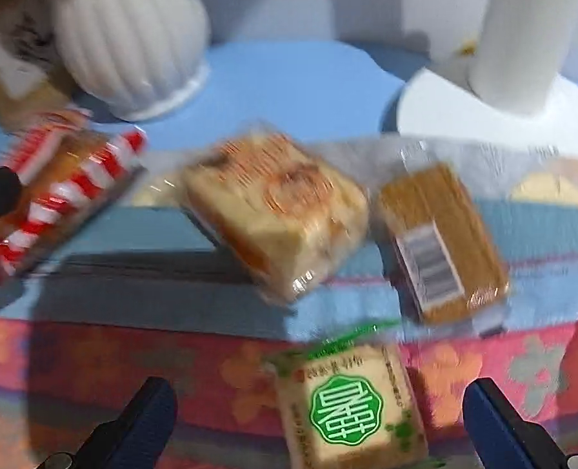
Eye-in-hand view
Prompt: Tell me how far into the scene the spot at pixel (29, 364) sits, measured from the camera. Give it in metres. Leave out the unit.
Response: 0.154

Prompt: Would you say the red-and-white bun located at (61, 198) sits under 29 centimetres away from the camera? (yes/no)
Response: yes

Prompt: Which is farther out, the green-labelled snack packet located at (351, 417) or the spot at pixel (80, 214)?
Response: spot at pixel (80, 214)

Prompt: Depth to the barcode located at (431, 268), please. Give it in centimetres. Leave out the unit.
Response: 13.7

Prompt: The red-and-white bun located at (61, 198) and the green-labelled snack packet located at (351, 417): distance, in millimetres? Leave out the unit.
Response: 141

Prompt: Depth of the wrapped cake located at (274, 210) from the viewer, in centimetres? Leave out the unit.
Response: 14.2

